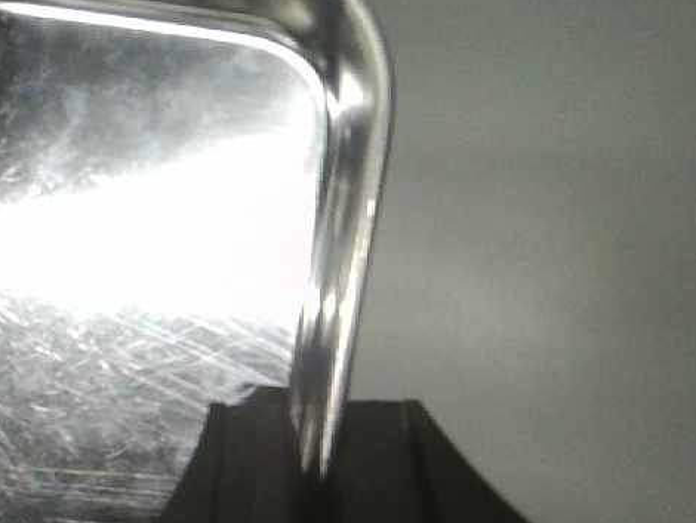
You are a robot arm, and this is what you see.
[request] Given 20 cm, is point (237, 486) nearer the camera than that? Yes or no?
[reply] yes
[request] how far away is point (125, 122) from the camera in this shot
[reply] 14.6 cm
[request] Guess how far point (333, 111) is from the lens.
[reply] 15.2 cm
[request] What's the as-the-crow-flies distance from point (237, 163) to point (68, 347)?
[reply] 5.0 cm
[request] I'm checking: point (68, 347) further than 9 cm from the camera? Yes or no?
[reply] yes
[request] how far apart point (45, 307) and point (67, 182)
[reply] 2.5 cm
